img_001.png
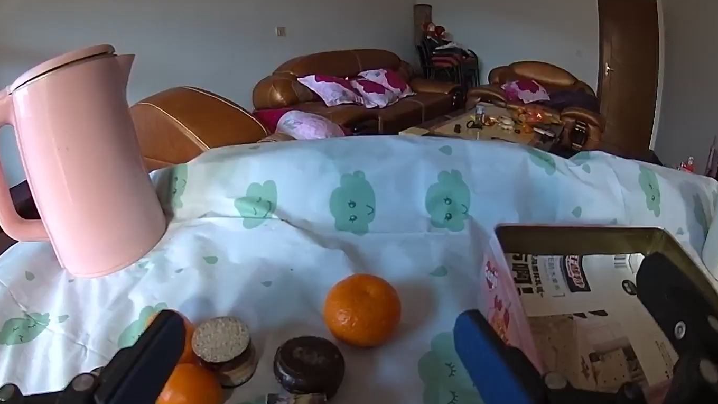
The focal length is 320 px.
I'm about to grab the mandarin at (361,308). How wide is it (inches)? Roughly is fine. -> Roughly 2 inches
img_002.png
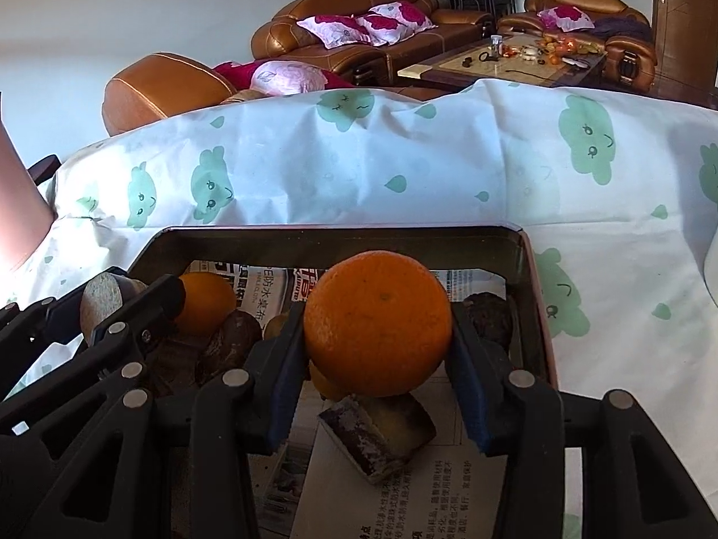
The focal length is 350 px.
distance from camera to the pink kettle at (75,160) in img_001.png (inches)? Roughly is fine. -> Roughly 9 inches
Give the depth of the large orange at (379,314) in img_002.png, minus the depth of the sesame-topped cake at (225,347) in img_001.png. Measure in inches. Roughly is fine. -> -3 inches
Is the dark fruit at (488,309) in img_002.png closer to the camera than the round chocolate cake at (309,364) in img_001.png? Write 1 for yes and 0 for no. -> 1
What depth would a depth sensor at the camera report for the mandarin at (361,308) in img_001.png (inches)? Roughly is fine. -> Roughly 7 inches
